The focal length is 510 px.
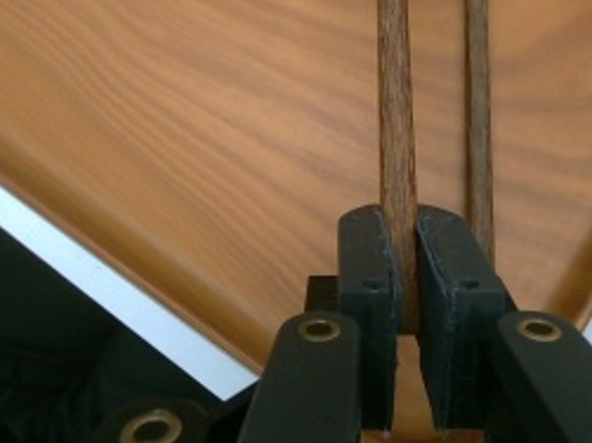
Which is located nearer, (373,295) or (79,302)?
(373,295)

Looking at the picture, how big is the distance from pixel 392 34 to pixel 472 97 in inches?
1.59

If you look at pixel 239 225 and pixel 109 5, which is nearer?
pixel 239 225

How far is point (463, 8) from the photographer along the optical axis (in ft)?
0.49

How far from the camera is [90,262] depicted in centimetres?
15.9

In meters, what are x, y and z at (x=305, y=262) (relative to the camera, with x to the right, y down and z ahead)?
(0.003, 0.012, 0.146)

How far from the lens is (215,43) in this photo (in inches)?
6.47

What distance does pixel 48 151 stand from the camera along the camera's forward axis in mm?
168

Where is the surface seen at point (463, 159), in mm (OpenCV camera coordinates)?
(48, -18, 142)

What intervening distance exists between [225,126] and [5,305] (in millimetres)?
85

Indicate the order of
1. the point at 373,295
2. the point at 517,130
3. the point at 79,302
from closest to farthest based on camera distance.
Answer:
the point at 373,295 < the point at 517,130 < the point at 79,302

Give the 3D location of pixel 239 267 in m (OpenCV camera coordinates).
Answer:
(-0.016, 0.013, 0.150)

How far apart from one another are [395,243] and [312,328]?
3.4 cm

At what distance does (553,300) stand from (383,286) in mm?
76

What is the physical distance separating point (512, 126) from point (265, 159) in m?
0.07

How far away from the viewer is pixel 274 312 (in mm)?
145

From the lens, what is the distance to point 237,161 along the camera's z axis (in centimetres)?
15.6

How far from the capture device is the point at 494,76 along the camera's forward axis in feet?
0.47

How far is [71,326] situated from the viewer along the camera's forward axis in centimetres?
16.1

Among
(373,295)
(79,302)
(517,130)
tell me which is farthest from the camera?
(79,302)

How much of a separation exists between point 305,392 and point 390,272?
1.15 inches

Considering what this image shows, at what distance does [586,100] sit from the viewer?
0.14m

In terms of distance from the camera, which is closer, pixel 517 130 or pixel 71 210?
pixel 517 130
